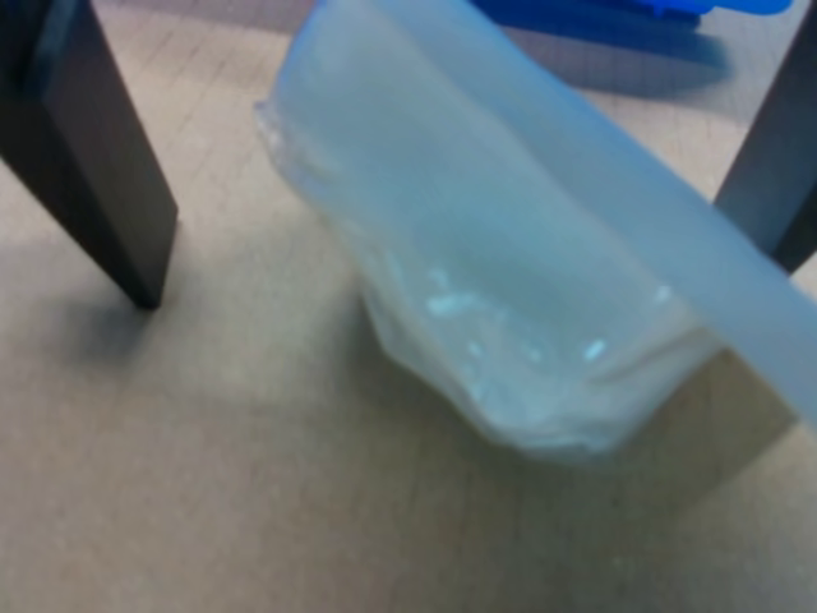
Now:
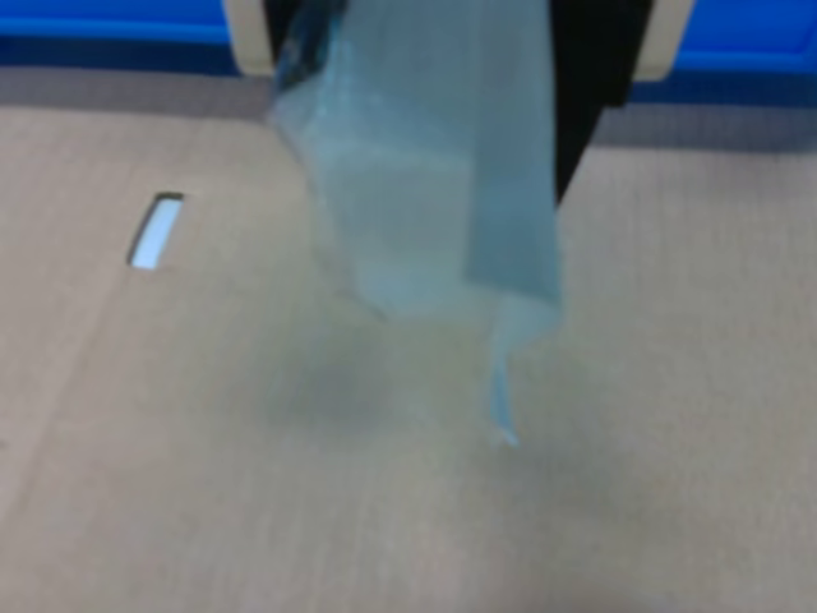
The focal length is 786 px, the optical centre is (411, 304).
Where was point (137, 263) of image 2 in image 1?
out of view
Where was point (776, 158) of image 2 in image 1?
[687, 112]
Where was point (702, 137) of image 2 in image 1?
[592, 76]
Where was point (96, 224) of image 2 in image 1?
out of view
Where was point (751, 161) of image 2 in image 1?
[654, 111]
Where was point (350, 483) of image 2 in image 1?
out of view
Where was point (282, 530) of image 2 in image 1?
out of view
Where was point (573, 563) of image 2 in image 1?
out of view
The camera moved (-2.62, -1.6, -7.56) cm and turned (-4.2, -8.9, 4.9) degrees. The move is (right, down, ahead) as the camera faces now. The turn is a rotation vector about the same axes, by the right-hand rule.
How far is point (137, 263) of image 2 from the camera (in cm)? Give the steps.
Match in image 1: out of view, so can't triangulate
Estimated depth ≈ 20.9 cm
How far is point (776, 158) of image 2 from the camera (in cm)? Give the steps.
Match in image 1: (687, 112)
Lens distortion: small
Without the rotation = (687, 112) rotated by (4.2, 8.9, -4.9) degrees = (819, 3)
Shift in y = 3 - 158 = -155 px
Pixels from centre = 3 - 304 = -301 px
Depth = (focal length · move down - pixels from centre · move ahead) / shift = (786 · (-1.6) - (-301) · (-7.56)) / (-155) = (-1257.6 - 2275.56) / (-155) = -3533.16 / (-155) = 22.8 cm
